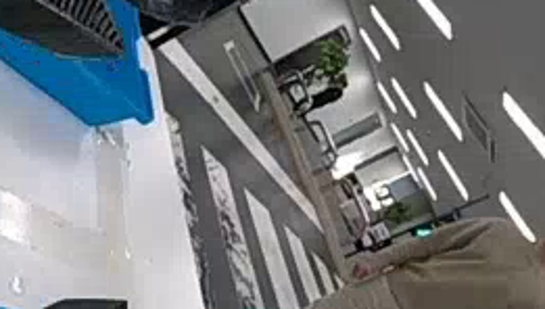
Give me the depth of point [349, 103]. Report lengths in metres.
7.04 metres
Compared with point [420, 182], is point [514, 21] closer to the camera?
Yes
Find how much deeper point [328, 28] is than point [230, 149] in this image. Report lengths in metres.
2.51 metres
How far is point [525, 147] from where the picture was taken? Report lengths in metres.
4.78 metres
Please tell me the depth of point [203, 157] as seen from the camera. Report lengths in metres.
3.51 metres
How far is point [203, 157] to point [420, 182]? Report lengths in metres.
4.49 metres
